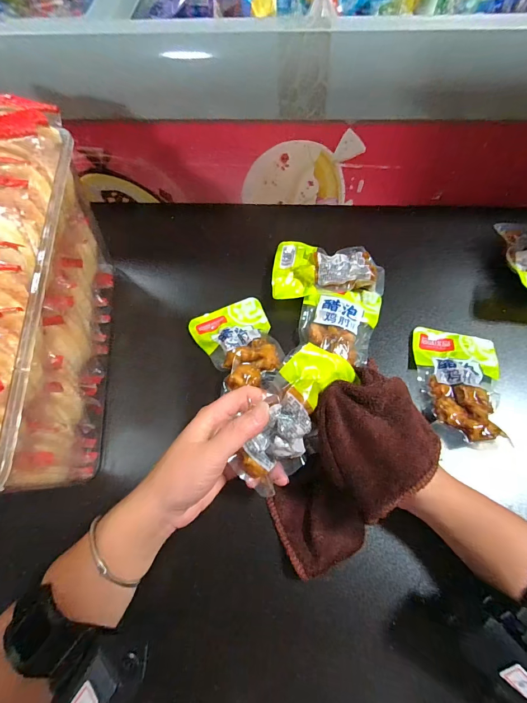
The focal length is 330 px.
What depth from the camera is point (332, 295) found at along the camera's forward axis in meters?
0.359

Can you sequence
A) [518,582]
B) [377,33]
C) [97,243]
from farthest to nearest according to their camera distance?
[97,243], [377,33], [518,582]

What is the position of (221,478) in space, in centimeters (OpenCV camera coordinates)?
(-3.5, 10.8, 28.3)

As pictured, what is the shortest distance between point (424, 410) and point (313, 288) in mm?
163

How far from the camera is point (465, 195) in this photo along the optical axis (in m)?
0.417

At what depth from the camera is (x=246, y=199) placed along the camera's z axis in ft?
1.436

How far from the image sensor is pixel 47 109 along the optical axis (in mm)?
257

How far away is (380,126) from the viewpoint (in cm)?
35.3

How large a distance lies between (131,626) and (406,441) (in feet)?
1.106

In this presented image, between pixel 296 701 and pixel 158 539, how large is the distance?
218 mm

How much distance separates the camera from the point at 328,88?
1.005 ft

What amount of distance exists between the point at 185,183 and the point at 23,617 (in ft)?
1.462

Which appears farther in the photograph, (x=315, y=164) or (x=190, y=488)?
(x=315, y=164)

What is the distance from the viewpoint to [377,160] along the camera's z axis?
38.2 centimetres

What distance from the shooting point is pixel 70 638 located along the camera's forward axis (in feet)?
0.688

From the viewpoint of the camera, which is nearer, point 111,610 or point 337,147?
point 111,610

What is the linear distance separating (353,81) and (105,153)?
28.4cm

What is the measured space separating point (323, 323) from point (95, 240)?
264 mm

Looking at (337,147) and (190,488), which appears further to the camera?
(337,147)

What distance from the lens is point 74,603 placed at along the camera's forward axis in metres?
0.215

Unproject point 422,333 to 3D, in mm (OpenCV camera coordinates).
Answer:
(168, -19, 351)

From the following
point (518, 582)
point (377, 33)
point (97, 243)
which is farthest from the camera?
point (97, 243)

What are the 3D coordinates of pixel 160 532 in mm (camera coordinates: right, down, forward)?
(-74, 129, 238)
